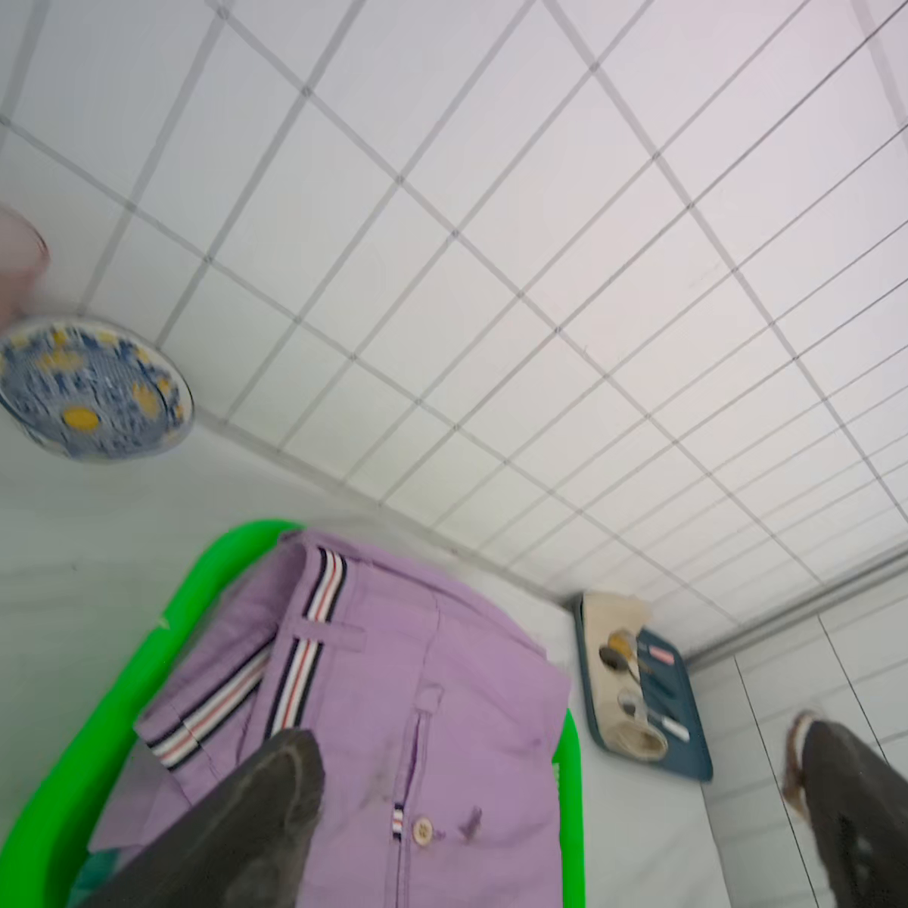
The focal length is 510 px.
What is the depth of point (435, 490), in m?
0.613
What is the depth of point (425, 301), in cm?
45.1
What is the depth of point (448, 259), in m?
0.429
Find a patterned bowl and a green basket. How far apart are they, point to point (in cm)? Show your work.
Patterned bowl: at (88, 386), depth: about 43.4 cm
Green basket: at (42, 856), depth: about 22.2 cm
Difference across the image: about 27.3 cm
Depth difference = 43.4 - 22.2 = 21.2 cm
Total distance = sqrt(difference across the image^2 + depth difference^2) = sqrt(27.3^2 + 21.2^2) = 34.6 cm
